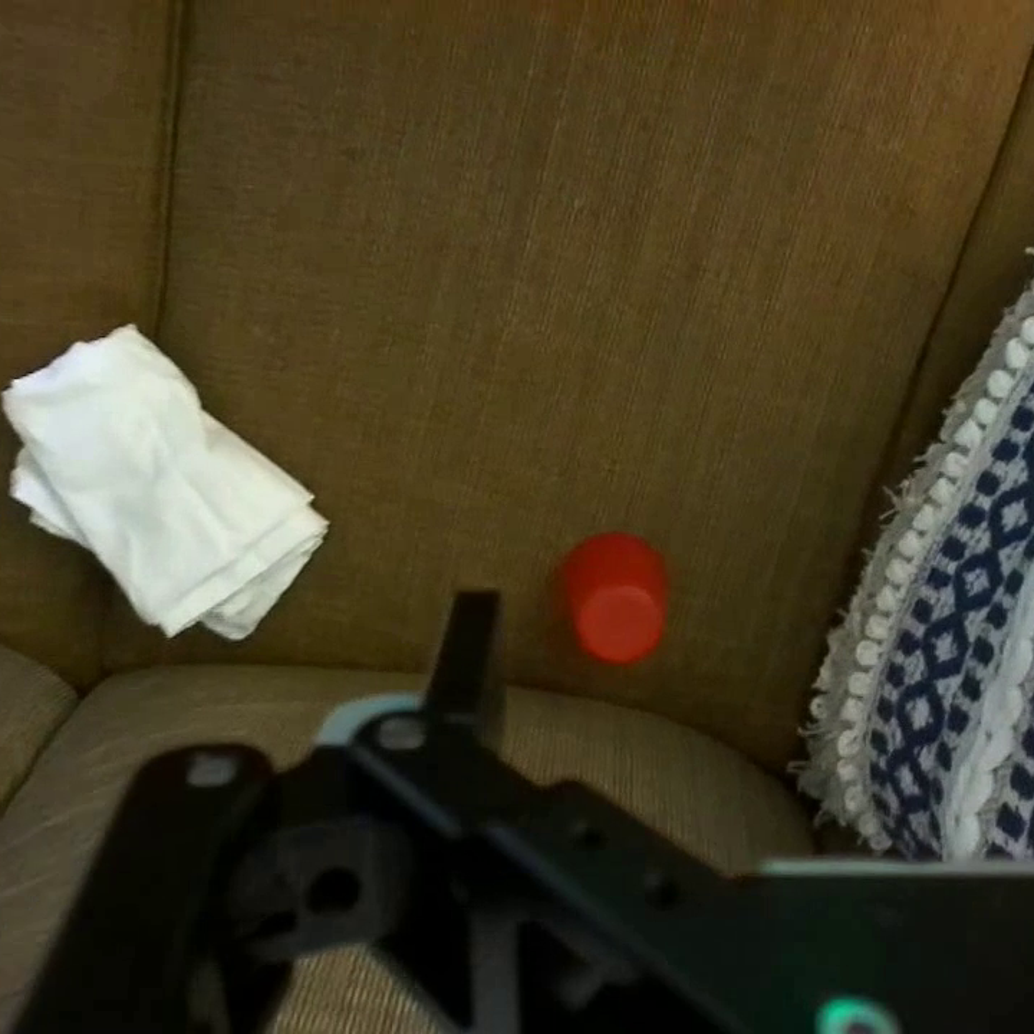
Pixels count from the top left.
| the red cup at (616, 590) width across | 6.6 centimeters |
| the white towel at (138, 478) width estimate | 11.7 centimeters |
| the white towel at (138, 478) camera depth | 67.9 centimeters |
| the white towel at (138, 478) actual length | 21.5 centimeters |
